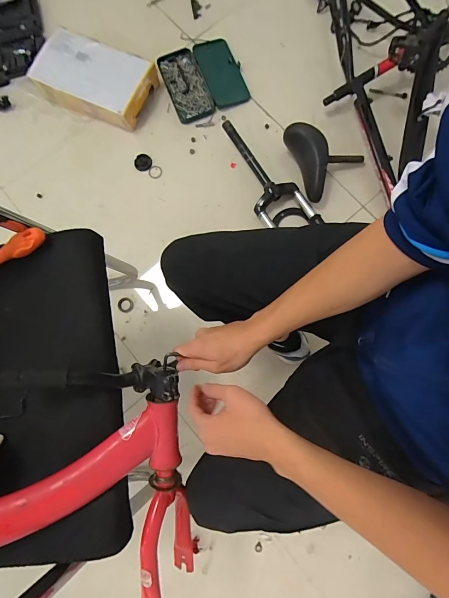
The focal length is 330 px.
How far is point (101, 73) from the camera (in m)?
0.98
